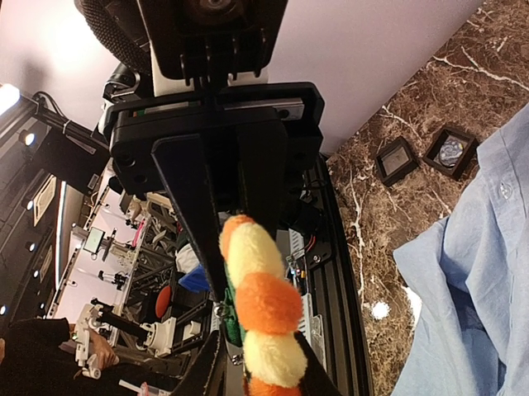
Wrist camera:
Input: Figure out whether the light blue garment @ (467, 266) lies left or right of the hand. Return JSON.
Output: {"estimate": "right"}
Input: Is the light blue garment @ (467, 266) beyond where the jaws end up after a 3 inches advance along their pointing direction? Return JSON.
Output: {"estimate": true}
